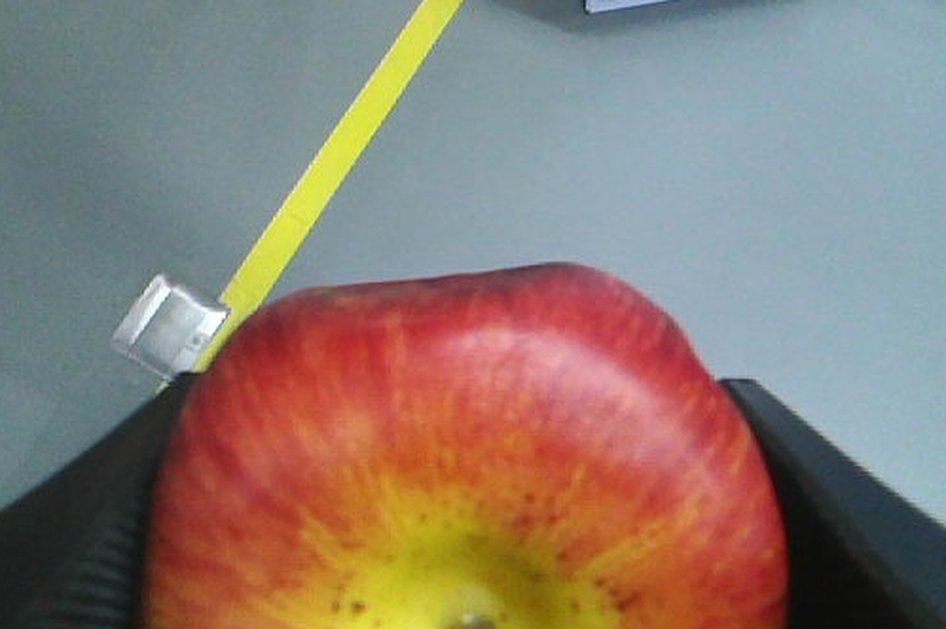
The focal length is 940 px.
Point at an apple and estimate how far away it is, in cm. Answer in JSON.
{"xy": [467, 484], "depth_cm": 9.3}
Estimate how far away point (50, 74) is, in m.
1.39
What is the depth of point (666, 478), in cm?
9.4
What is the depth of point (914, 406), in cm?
107.4
